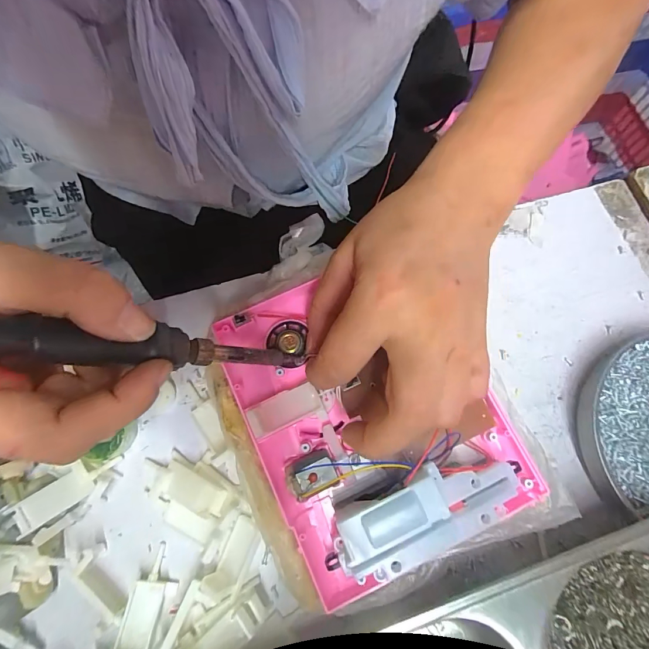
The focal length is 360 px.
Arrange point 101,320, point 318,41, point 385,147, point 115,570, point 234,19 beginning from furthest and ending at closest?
point 385,147 → point 115,570 → point 318,41 → point 234,19 → point 101,320

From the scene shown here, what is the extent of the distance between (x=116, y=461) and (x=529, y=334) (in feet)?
0.966

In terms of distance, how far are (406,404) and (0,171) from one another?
2.466 feet

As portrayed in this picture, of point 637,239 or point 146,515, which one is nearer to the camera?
point 146,515

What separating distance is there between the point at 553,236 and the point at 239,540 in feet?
1.011

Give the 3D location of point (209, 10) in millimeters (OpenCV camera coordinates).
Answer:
(-47, -130, 148)

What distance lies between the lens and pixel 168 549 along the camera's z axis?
0.722 feet

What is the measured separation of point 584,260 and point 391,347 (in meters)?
0.210

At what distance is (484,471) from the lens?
18.3 centimetres

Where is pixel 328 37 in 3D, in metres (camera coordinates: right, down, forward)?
(0.002, -0.147, 0.183)

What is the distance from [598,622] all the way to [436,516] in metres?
0.101

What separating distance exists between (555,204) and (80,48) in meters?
0.314

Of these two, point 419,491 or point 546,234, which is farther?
point 546,234

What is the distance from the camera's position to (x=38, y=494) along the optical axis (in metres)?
0.208

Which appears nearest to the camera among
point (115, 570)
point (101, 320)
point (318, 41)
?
point (101, 320)

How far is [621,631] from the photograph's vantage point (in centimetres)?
17.4

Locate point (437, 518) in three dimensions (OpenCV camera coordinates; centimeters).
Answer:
(5.2, 9.0, 16.6)

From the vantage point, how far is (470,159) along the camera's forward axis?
0.596ft

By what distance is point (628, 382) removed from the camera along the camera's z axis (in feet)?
0.757

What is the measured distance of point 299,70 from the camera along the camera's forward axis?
188 mm

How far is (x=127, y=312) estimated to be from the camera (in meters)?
0.135

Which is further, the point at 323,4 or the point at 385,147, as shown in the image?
the point at 385,147

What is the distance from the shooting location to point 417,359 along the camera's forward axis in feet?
0.488
